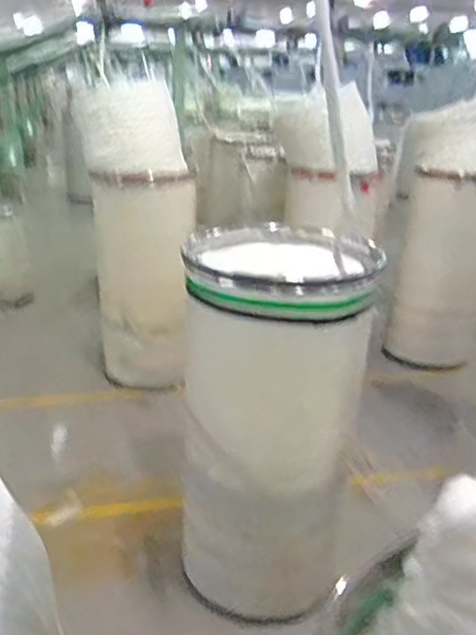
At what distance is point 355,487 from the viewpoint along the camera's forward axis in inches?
92.13

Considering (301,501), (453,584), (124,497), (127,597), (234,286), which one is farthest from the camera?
(124,497)

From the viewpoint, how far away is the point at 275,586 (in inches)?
66.64

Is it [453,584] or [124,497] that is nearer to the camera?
[453,584]

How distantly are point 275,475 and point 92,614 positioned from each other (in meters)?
0.742

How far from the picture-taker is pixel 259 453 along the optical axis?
5.168ft

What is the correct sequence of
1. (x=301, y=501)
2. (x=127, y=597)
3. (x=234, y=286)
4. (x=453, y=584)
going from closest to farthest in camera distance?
(x=453, y=584), (x=234, y=286), (x=301, y=501), (x=127, y=597)

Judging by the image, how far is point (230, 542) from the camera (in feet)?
5.590

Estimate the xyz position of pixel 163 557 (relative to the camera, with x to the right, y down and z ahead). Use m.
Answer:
(-0.250, 0.815, 1.947)

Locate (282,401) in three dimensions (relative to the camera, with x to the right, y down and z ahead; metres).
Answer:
(0.113, 0.217, 1.534)

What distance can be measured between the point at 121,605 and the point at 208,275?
107.3cm

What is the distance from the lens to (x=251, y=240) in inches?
69.42

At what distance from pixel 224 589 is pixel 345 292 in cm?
98.9

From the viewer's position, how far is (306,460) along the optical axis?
1586mm

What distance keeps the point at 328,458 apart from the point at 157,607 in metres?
0.772

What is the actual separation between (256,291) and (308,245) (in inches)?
13.84

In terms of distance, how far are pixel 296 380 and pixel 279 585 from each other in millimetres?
649

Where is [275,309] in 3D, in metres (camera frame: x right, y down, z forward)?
(0.087, -0.015, 1.446)

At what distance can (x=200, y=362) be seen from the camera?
1.519 metres

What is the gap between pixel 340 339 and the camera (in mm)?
1478

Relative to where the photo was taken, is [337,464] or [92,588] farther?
[92,588]

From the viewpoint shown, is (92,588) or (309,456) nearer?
(309,456)

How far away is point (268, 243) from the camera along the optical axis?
174.3 cm
